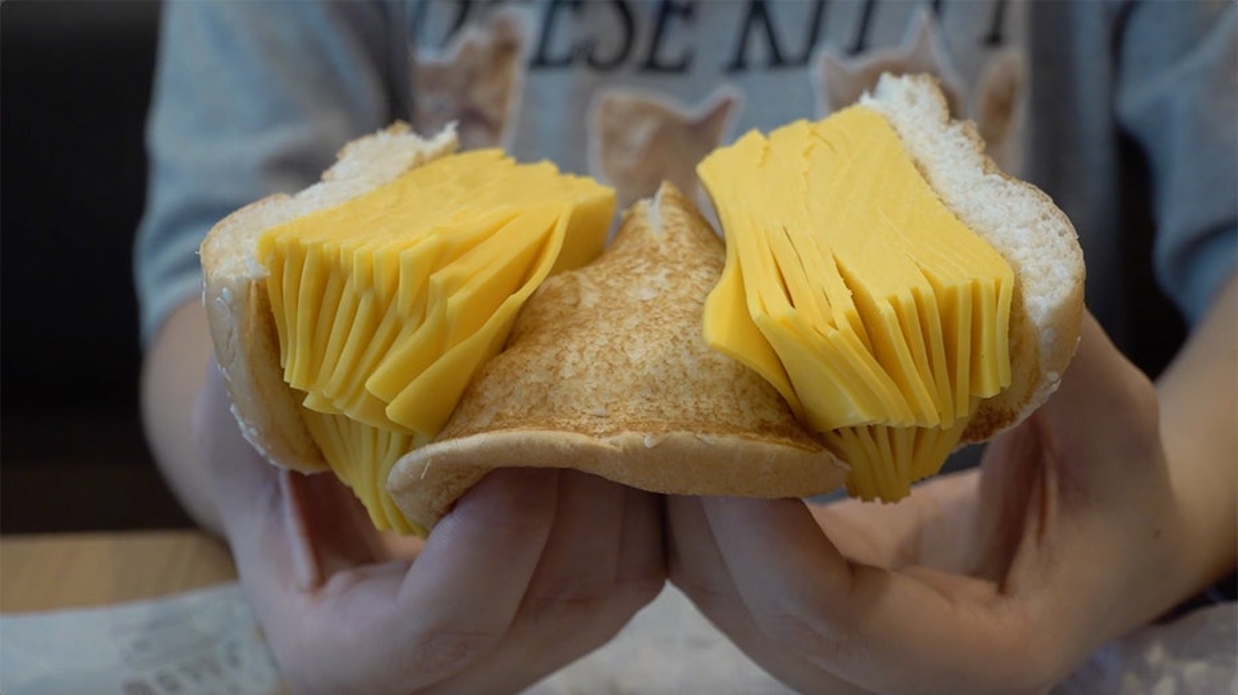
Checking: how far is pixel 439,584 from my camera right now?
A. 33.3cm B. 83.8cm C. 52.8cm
A
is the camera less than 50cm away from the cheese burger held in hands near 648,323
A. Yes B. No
A
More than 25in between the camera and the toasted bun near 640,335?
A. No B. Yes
A
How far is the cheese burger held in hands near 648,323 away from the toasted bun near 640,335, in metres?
0.004m.
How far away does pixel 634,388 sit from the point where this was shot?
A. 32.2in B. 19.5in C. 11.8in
C
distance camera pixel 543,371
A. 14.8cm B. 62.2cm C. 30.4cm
C
